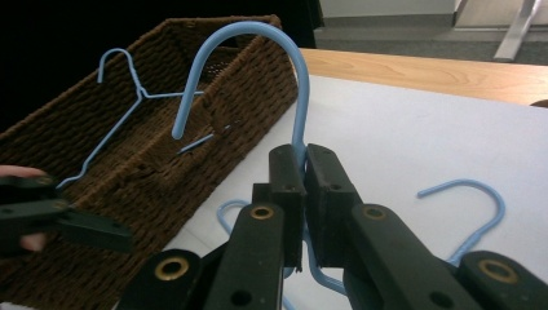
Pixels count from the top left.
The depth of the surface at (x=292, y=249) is 0.080 m.
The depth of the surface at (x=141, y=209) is 0.283 m.
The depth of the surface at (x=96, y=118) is 0.451 m.
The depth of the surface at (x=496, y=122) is 0.289 m.
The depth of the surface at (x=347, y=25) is 1.801 m.
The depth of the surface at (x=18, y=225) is 0.150 m.
